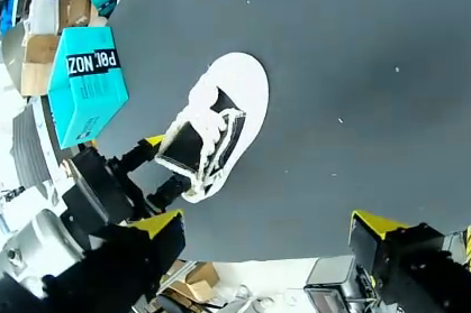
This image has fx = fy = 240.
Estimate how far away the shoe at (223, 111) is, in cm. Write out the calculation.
Physical size ≈ 18.3 cm
Endpoints: (181, 174), (259, 61)
Size in the image = √((259 - 181)² + (174 - 61)²) = 137 px
Depth = focal length · physical size / size in the image = 240 · 18.3 / 137 = 32.1 cm
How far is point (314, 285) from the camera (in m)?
0.921
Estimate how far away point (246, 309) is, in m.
1.514
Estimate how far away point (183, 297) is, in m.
1.847
